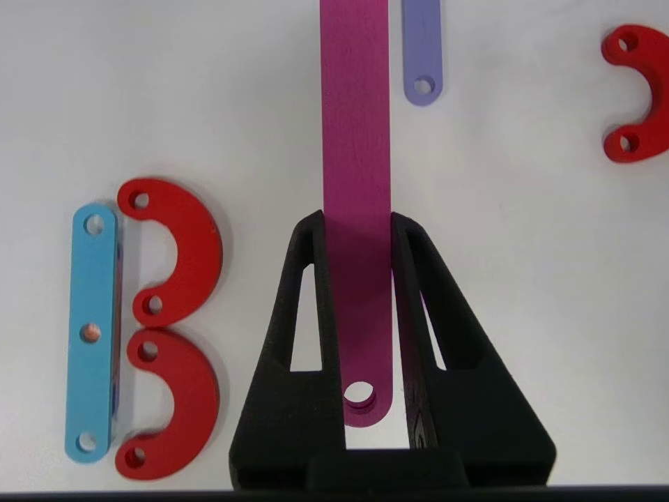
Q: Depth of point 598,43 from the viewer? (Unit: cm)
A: 23.2 centimetres
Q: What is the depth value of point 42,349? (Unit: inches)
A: 8.6 inches
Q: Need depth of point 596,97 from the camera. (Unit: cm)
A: 23.1 centimetres
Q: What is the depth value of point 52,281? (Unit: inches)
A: 8.7 inches
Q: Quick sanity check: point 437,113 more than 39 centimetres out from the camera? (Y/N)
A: N
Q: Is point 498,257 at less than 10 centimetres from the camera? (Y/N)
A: N
